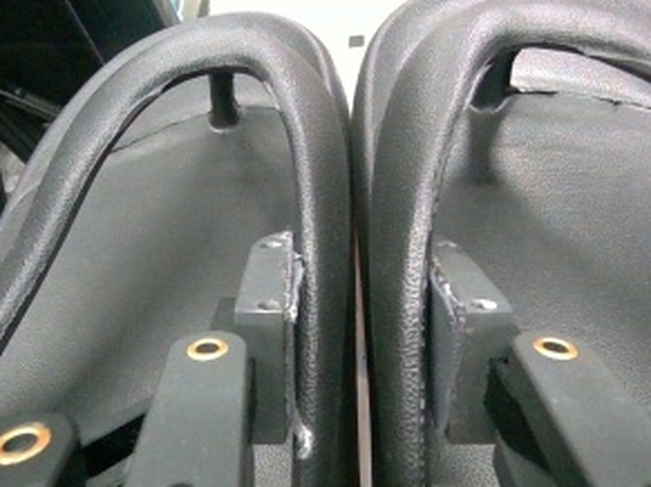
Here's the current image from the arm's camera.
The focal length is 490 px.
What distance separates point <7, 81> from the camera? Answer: 117.3 cm
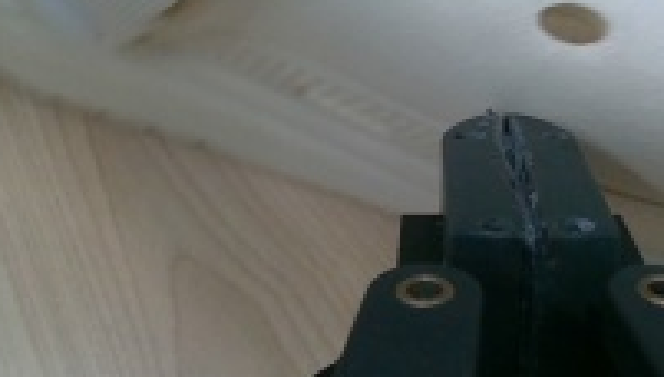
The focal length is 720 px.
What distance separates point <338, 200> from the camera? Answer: 16.6 cm
